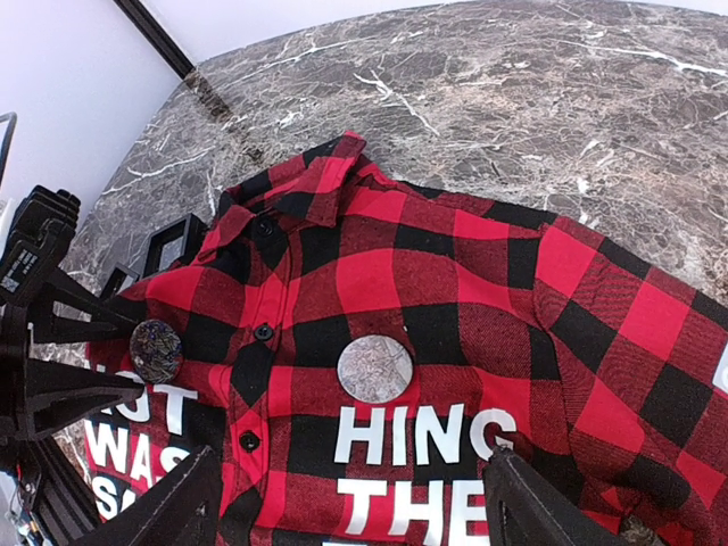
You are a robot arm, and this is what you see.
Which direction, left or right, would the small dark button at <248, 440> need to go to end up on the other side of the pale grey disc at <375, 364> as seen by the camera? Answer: right
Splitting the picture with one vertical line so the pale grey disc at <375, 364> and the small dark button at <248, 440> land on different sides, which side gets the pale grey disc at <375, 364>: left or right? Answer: right
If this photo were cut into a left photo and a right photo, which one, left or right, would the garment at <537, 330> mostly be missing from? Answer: left
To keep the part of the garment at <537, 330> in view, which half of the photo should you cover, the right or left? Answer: left
